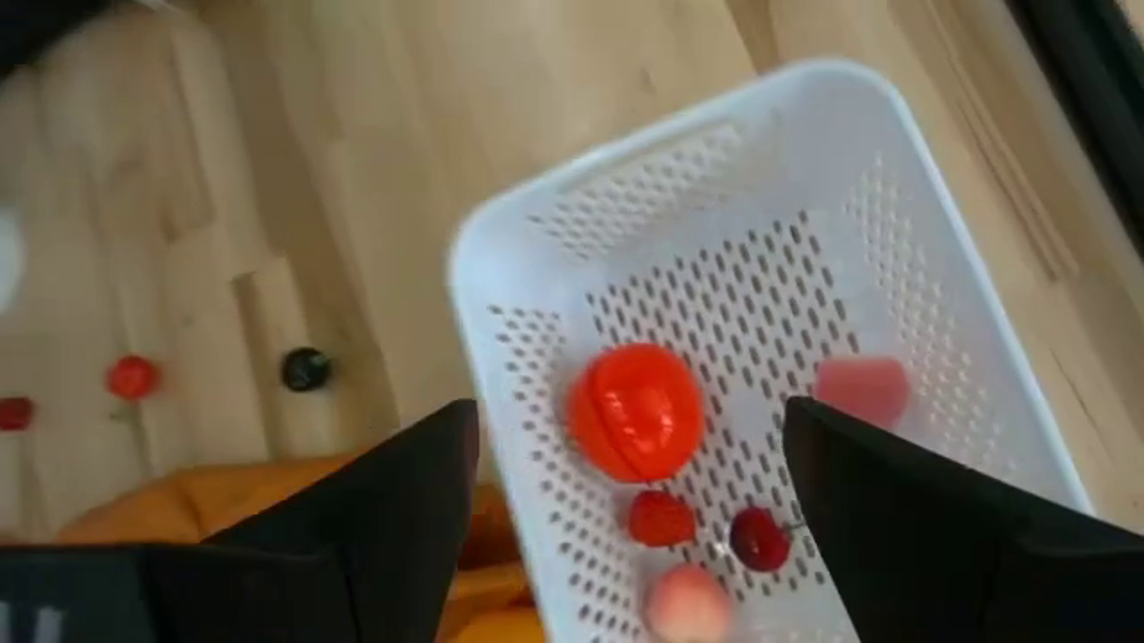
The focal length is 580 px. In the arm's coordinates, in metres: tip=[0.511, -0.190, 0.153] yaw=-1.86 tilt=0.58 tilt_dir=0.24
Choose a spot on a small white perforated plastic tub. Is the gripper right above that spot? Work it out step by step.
Small white perforated plastic tub: pixel (748, 238)
Where the gripper would land: (718, 409)
Error right in the image ~ 0.015 m
Error up in the image ~ 0.072 m
Image right, in the arm's axes = (cos(yaw), sin(yaw)) = (cos(-1.86), sin(-1.86)) = (-0.285, -0.958)
Image up, in the arm's axes = (-sin(yaw), cos(yaw)) = (0.958, -0.285)
Move = error right * image right + error up * image up = 0.015 * (-0.285, -0.958) + 0.072 * (0.958, -0.285) = (0.065, -0.035) m
Goal = tip + move = (0.511, -0.190) + (0.065, -0.035) = (0.576, -0.225) m
Distance to move = sqrt(0.065**2 + (-0.035)**2) = 0.074 m
Lined up (within 0.02 m)? 0.074 >= 0.02, so no
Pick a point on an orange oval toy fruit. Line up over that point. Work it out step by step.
Orange oval toy fruit: pixel (637, 399)
Where the gripper would land: (718, 409)
Error right in the image ~ -0.024 m
Error up in the image ~ 0.004 m
Image right, in the arm's axes = (cos(yaw), sin(yaw)) = (cos(-1.86), sin(-1.86)) = (-0.285, -0.958)
Image up, in the arm's axes = (-sin(yaw), cos(yaw)) = (0.958, -0.285)
Move = error right * image right + error up * image up = -0.024 * (-0.285, -0.958) + 0.004 * (0.958, -0.285) = (0.011, 0.022) m
Goal = tip + move = (0.511, -0.190) + (0.011, 0.022) = (0.522, -0.168) m
Distance to move = sqrt(0.011**2 + 0.022**2) = 0.025 m
Lined up before moving (within 0.02 m)? 0.025 >= 0.02, so no
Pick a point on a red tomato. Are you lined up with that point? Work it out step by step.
Red tomato: pixel (133, 375)
Where the gripper would land: (718, 409)
Error right in the image ~ -0.332 m
Error up in the image ~ 0.018 m
Image right, in the arm's axes = (cos(yaw), sin(yaw)) = (cos(-1.86), sin(-1.86)) = (-0.285, -0.958)
Image up, in the arm's axes = (-sin(yaw), cos(yaw)) = (0.958, -0.285)
Move = error right * image right + error up * image up = -0.332 * (-0.285, -0.958) + 0.018 * (0.958, -0.285) = (0.112, 0.313) m
Goal = tip + move = (0.511, -0.190) + (0.112, 0.313) = (0.623, 0.123) m
Distance to move = sqrt(0.112**2 + 0.313**2) = 0.332 m
Lined up (within 0.02 m)? 0.332 >= 0.02, so no
